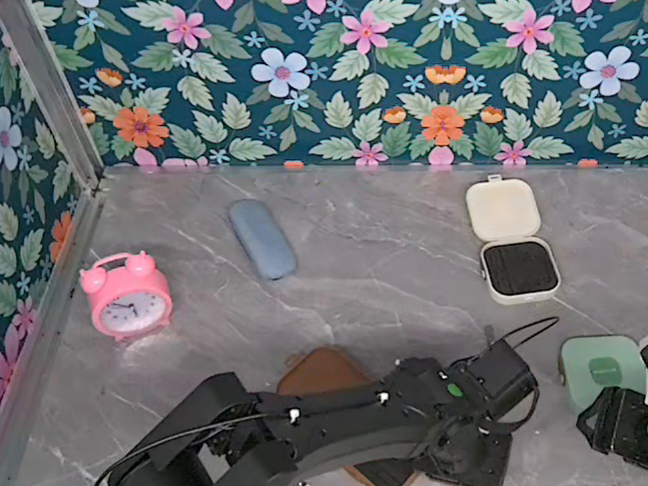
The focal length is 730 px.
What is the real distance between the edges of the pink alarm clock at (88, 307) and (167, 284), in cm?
10.2
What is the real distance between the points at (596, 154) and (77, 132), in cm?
85.4
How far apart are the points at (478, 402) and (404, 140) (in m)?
0.614
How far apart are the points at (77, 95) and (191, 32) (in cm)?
23.3
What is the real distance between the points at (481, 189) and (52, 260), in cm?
69.2
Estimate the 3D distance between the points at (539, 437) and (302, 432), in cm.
50.1
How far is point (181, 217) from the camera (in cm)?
116.8
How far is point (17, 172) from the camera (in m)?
1.068
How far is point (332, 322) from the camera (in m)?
1.041
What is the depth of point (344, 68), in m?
1.115
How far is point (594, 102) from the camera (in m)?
1.169
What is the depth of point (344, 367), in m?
0.980
